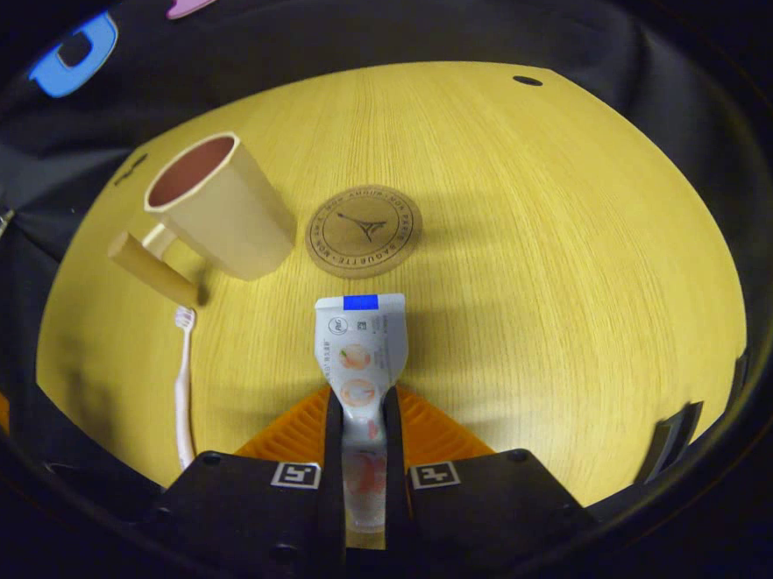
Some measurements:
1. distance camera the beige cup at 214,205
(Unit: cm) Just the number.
15.5
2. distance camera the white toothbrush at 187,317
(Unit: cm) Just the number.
21.8
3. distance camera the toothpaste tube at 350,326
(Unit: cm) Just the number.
12.9
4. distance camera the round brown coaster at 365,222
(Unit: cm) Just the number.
22.6
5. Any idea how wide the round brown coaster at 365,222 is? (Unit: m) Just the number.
0.096
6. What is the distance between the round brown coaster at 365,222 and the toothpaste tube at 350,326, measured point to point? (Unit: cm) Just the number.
12.3
